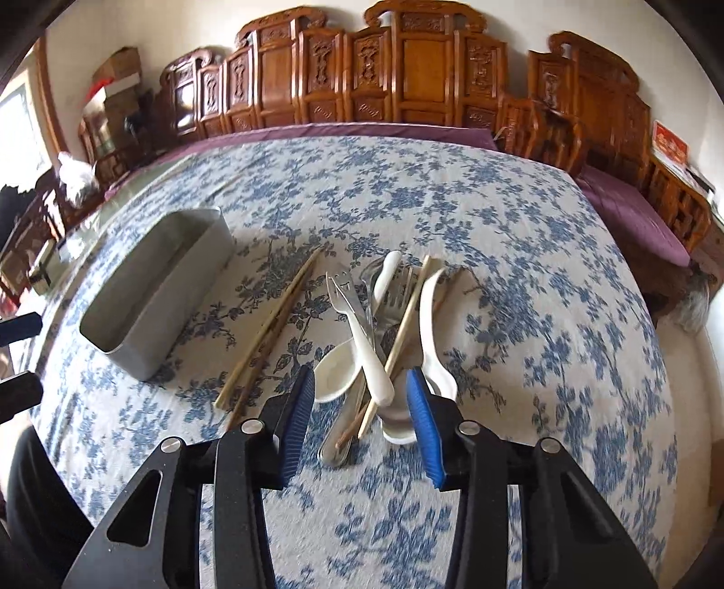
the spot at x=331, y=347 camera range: 22.4 cm.
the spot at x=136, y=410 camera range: 18.6 cm.
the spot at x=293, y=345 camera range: 22.7 cm.
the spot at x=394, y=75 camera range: 88.0 cm.
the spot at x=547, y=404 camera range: 17.4 cm.
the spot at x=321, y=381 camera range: 19.8 cm.
